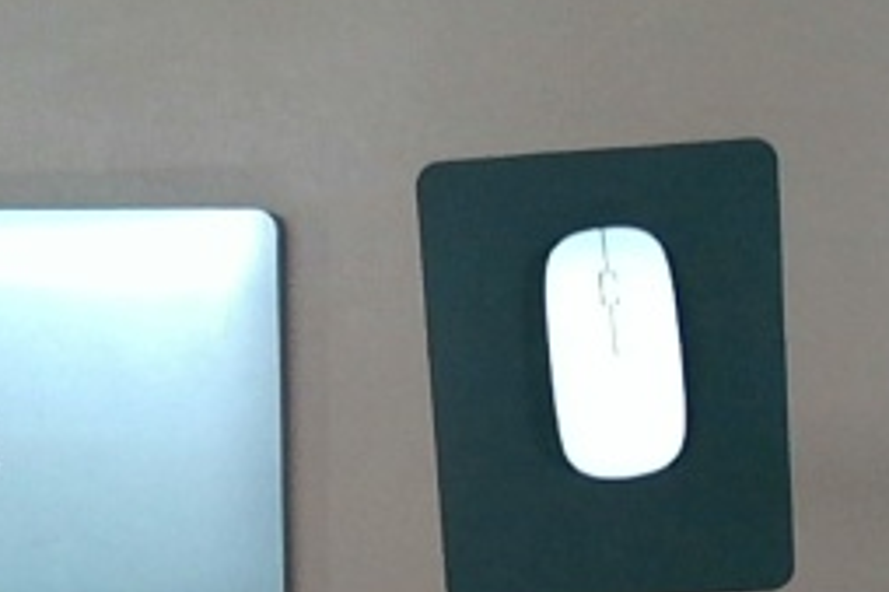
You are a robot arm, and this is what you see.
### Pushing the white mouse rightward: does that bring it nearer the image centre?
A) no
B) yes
A) no

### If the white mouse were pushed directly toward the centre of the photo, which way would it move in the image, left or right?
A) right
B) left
B) left

